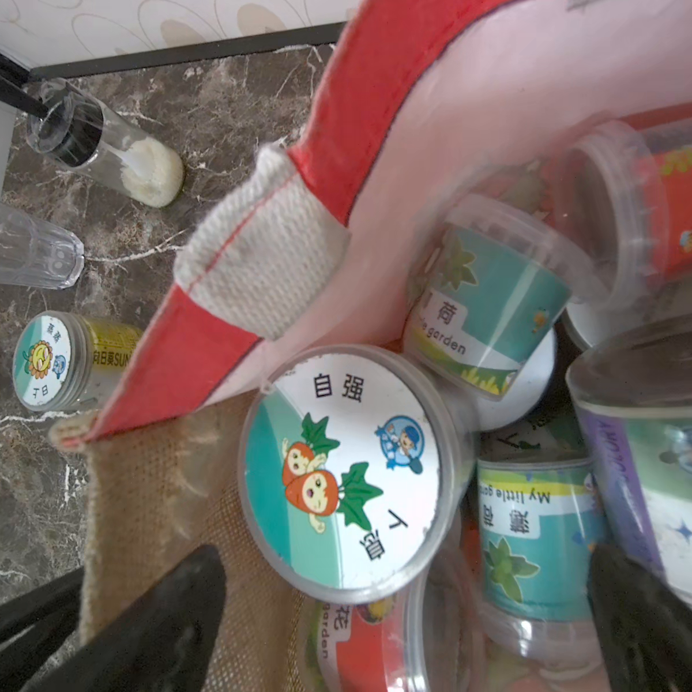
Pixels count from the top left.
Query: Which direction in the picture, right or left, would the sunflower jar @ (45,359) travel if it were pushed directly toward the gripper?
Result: right
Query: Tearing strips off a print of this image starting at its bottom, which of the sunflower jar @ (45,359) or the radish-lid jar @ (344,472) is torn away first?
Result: the radish-lid jar
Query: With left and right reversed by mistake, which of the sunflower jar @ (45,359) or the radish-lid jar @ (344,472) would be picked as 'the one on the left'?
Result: the radish-lid jar
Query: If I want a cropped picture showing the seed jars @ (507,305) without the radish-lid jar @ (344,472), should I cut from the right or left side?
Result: left
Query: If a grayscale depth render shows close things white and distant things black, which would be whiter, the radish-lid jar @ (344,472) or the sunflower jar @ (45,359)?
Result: the radish-lid jar
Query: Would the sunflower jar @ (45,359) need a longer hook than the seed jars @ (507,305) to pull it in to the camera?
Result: yes
